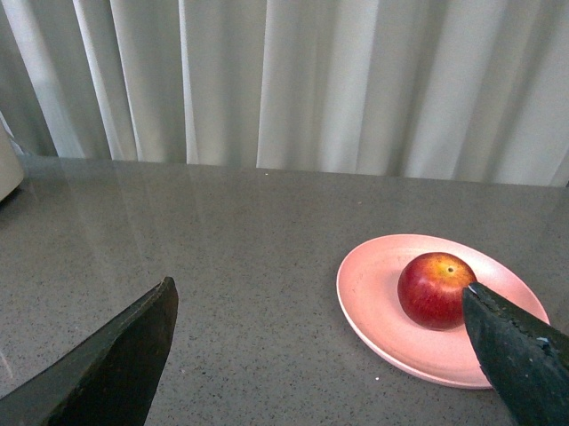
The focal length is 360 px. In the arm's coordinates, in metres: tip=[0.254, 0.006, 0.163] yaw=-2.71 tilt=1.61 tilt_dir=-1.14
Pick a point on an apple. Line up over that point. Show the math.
Apple: pixel (433, 288)
Where the gripper would land: below the picture
Gap right in the picture: about 0.145 m
Gap up in the picture: about 0.195 m
Picture right, in the arm's axes = (cos(yaw), sin(yaw)) = (cos(-2.71), sin(-2.71)) = (-0.908, -0.418)
Picture up, in the arm's axes = (-sin(yaw), cos(yaw)) = (0.418, -0.908)
Move = gap right * picture right + gap up * picture up = 0.145 * (-0.908, -0.418) + 0.195 * (0.418, -0.908) = (-0.050, -0.238) m
Target = tip + move = (0.254, 0.006) + (-0.050, -0.238) = (0.204, -0.232) m
Length of the move = sqrt((-0.050)^2 + (-0.238)^2) = 0.243 m
Already lined up (within 0.02 m)? 0.243 >= 0.02, so no
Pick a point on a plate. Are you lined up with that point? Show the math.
Plate: pixel (377, 283)
Where the gripper would land: below the picture
Gap right in the picture: about 0.116 m
Gap up in the picture: about 0.274 m
Picture right, in the arm's axes = (cos(yaw), sin(yaw)) = (cos(-2.71), sin(-2.71)) = (-0.908, -0.418)
Picture up, in the arm's axes = (-sin(yaw), cos(yaw)) = (0.418, -0.908)
Move = gap right * picture right + gap up * picture up = 0.116 * (-0.908, -0.418) + 0.274 * (0.418, -0.908) = (0.009, -0.297) m
Target = tip + move = (0.254, 0.006) + (0.009, -0.297) = (0.263, -0.291) m
Length of the move = sqrt(0.009^2 + (-0.297)^2) = 0.297 m
Lined up (within 0.02 m)? 0.297 >= 0.02, so no
